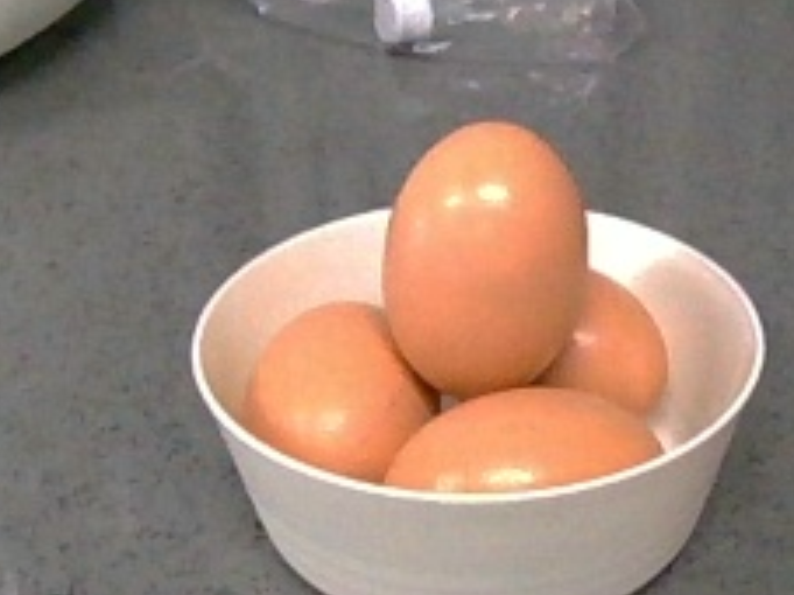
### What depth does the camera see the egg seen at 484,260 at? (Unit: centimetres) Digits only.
27.4

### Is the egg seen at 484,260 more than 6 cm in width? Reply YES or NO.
NO

